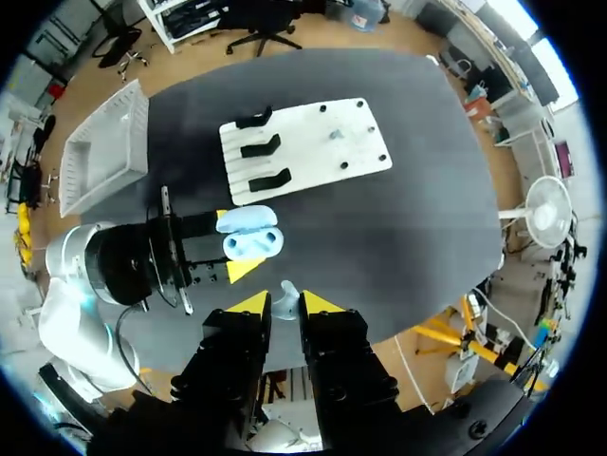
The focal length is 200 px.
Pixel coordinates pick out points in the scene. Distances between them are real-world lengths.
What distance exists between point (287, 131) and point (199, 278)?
0.281 metres

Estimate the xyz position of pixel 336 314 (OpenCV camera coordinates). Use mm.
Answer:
(20, 43, 84)

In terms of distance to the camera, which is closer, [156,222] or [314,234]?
[156,222]

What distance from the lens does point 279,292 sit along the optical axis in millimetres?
333

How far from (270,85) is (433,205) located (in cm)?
42.0

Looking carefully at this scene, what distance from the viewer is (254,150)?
0.312m

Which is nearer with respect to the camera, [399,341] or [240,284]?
[240,284]

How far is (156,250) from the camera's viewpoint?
163 mm

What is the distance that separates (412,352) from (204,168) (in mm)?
1644

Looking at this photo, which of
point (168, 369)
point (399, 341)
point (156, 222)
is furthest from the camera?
point (399, 341)

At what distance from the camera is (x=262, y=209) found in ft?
0.505

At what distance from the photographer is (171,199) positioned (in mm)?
337

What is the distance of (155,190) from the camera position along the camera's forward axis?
33.8 cm

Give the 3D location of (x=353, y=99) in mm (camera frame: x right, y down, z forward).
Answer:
(124, -248, 341)

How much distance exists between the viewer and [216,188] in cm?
33.9

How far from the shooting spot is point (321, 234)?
0.336 m

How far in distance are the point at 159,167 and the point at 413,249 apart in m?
0.534
